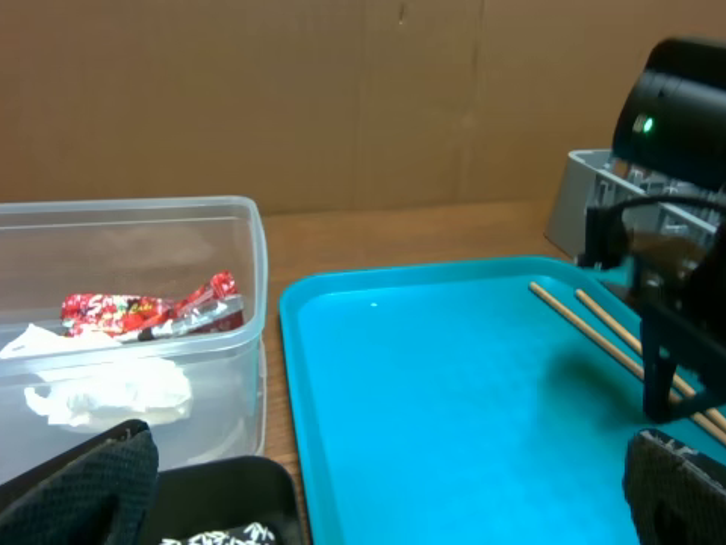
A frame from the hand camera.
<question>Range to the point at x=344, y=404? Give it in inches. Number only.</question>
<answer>13.2</answer>
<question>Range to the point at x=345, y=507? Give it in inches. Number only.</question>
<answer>10.6</answer>
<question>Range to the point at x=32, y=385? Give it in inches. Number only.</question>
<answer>8.6</answer>
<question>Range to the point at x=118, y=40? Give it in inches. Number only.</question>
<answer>19.2</answer>
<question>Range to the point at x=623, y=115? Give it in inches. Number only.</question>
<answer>9.8</answer>
